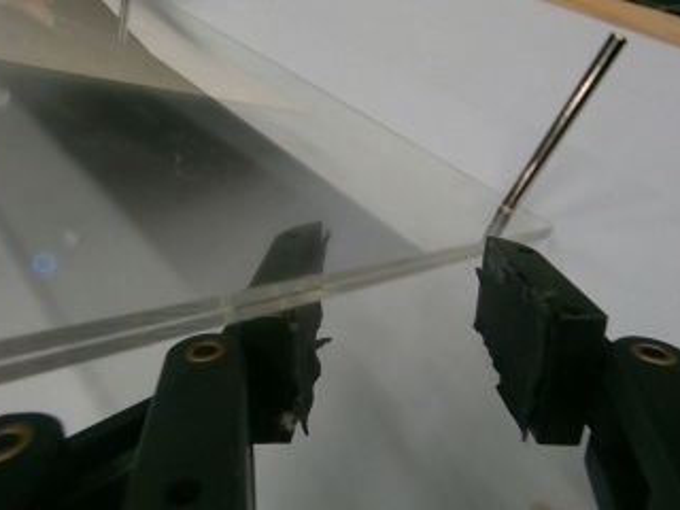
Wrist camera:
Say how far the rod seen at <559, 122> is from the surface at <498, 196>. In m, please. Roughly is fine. I get 0.04 m.
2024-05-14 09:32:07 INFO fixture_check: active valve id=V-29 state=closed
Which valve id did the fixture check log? The log gives the valve id as V-29.
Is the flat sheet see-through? Yes, it's clear.
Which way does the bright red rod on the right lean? The rod on the right is shiny silver metal, not red, and its top leans to the right.
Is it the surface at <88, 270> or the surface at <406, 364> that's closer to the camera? The surface at <406, 364> sits closer.
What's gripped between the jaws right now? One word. Nothing
